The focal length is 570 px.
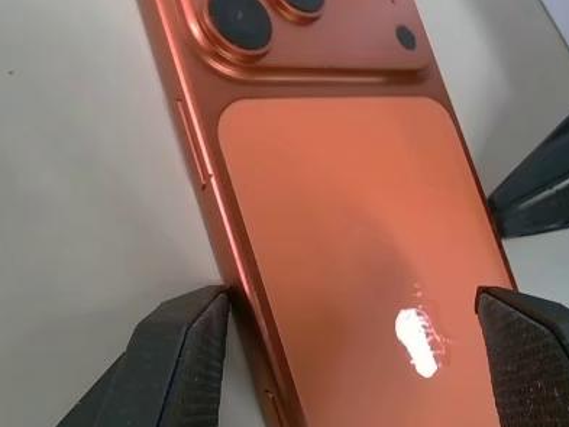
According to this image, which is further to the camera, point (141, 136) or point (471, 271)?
point (471, 271)

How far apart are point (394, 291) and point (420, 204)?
25 mm

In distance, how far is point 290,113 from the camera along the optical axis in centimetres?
11.8

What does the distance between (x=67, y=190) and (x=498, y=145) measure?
0.398ft

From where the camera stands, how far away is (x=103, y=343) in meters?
0.087

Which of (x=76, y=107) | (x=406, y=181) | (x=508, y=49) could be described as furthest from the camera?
(x=508, y=49)

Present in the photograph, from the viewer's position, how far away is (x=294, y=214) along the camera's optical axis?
0.111m

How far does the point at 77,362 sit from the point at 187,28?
60 millimetres

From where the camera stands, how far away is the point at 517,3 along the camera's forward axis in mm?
198

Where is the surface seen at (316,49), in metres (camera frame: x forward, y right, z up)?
(0.126, 0.007, 0.035)

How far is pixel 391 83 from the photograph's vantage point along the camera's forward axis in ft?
0.463

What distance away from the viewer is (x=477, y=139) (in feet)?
0.521

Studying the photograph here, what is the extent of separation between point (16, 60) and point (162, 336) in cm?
5.2

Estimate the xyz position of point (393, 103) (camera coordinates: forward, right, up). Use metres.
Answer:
(0.139, 0.026, 0.026)

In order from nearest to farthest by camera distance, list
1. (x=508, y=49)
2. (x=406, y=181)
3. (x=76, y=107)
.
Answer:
(x=76, y=107) < (x=406, y=181) < (x=508, y=49)

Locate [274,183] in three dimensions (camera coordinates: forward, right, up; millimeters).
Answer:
(111, -2, 6)

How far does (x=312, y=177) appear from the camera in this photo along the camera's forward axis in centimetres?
11.6

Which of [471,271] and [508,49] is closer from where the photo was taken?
[471,271]

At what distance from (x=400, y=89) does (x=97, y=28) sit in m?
0.072

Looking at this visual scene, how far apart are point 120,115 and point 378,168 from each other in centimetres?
5.7

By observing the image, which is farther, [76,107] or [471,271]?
[471,271]

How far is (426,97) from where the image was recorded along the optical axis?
0.484ft

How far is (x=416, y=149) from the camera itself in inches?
5.46
